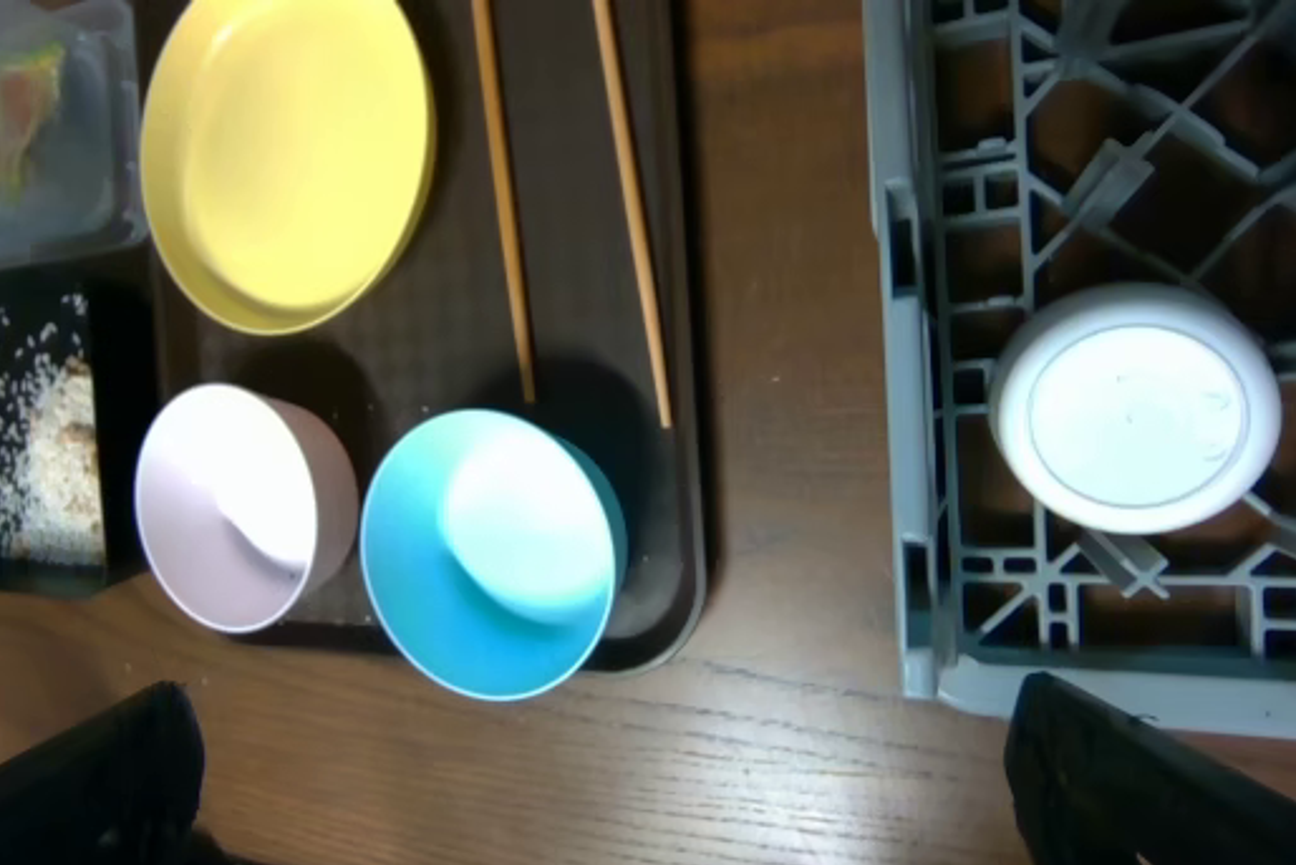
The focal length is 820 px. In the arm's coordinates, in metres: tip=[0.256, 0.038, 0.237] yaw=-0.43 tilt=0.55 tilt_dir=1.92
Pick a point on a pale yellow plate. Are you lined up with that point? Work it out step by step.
Pale yellow plate: at (288, 99)
Going straight down, the gripper lands at: (839, 510)
Offset right in the image ≈ -0.270 m
Offset up in the image ≈ 0.195 m
Image right, in the arm's axes = (cos(yaw), sin(yaw)) = (cos(-0.43), sin(-0.43)) = (0.909, -0.417)
Image up, in the arm's axes = (-sin(yaw), cos(yaw)) = (0.417, 0.909)
Move = offset right × image right + offset up × image up = -0.270 × (0.909, -0.417) + 0.195 × (0.417, 0.909) = (-0.164, 0.290) m
New position = tip + move = (0.256, 0.038) + (-0.164, 0.290) = (0.092, 0.328) m
Distance to move = √((-0.164)² + 0.290²) = 0.333 m
Lined up (within 0.02 m)? 0.333 ≥ 0.02, so no
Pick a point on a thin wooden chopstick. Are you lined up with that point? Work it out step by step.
Thin wooden chopstick: at (641, 276)
Going straight down, the gripper lands at: (839, 510)
Offset right in the image ≈ -0.080 m
Offset up in the image ≈ 0.095 m
Image right, in the arm's axes = (cos(yaw), sin(yaw)) = (cos(-0.43), sin(-0.43)) = (0.909, -0.417)
Image up, in the arm's axes = (-sin(yaw), cos(yaw)) = (0.417, 0.909)
Move = offset right × image right + offset up × image up = -0.080 × (0.909, -0.417) + 0.095 × (0.417, 0.909) = (-0.033, 0.120) m
New position = tip + move = (0.256, 0.038) + (-0.033, 0.120) = (0.223, 0.158) m
Distance to move = √((-0.033)² + 0.120²) = 0.124 m
Lined up (within 0.02 m)? 0.124 ≥ 0.02, so no
